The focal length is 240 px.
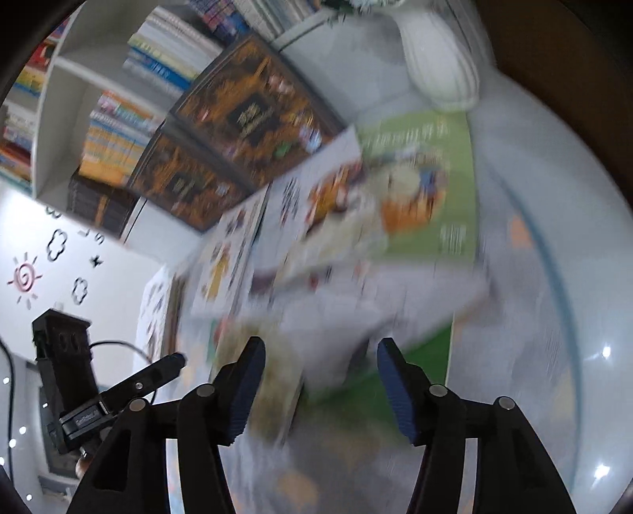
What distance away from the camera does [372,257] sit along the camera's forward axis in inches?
8.14

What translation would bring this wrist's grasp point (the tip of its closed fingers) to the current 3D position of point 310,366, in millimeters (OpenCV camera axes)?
(-9, 40, 78)

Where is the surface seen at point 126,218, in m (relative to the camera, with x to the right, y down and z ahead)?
(-0.543, -0.174, 0.512)

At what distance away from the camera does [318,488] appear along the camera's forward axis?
169 millimetres

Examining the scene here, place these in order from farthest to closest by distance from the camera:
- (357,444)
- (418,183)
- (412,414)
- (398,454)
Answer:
1. (418,183)
2. (357,444)
3. (398,454)
4. (412,414)

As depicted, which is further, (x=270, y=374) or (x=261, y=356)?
(x=270, y=374)

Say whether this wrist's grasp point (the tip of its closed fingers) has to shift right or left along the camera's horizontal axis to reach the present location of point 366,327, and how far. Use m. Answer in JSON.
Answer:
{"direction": "right", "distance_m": 0.037}

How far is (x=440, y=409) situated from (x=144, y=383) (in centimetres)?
19.2

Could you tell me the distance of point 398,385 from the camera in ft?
0.269

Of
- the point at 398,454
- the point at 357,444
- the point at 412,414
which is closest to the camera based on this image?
the point at 412,414

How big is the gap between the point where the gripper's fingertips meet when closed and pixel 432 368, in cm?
9.0

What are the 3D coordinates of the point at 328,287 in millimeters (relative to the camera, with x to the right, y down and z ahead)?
(8, 7, 227)

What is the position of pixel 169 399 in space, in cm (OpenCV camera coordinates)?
(-31.5, 25.2, 39.9)

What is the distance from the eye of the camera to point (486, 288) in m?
0.146

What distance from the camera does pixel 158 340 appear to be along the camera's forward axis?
0.444m

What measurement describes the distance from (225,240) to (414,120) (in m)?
0.371

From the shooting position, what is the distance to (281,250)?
27.6cm

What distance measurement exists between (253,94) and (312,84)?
0.314 ft

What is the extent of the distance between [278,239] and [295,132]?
17.2cm

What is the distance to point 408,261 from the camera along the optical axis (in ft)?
0.599

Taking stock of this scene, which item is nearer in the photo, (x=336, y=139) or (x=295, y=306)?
(x=295, y=306)

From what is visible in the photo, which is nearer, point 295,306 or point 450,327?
point 450,327

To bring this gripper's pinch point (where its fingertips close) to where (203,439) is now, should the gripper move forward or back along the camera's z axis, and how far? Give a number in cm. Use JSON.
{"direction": "back", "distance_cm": 7.7}

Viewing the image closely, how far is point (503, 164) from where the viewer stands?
17.0 centimetres

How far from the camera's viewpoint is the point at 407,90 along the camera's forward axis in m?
0.289

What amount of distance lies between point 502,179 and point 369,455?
0.271m

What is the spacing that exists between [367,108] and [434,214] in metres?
0.275
